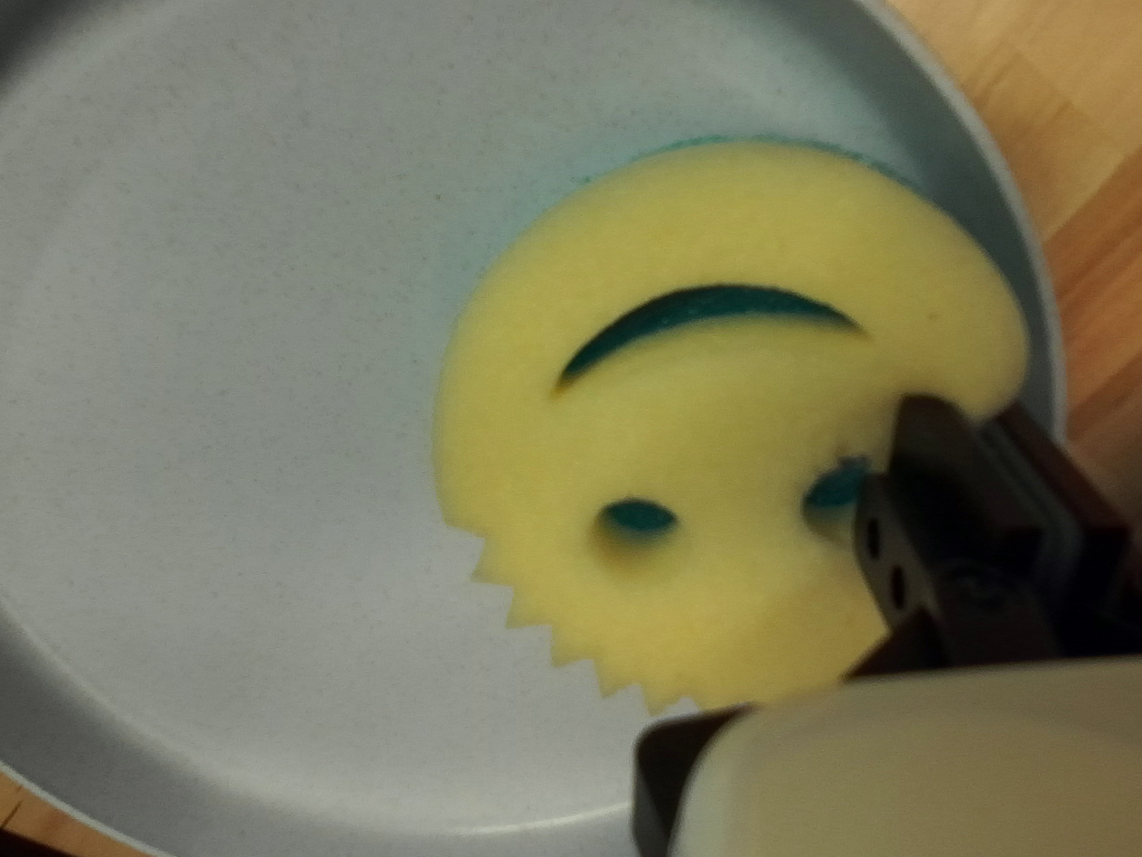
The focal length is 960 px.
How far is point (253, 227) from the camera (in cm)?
18.0
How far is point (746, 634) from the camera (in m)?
0.170
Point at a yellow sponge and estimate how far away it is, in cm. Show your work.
Position in the image: (741, 417)
Endpoints: (570, 661), (845, 155)
Size in pixels = sqrt((845 - 570)**2 + (661 - 155)**2) = 576 px
Real size ~ 9.5 cm
Distance from the camera = focal length * real size / size in pixels = 960 * 9.5 / 576 = 15.8 cm
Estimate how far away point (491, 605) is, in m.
0.230
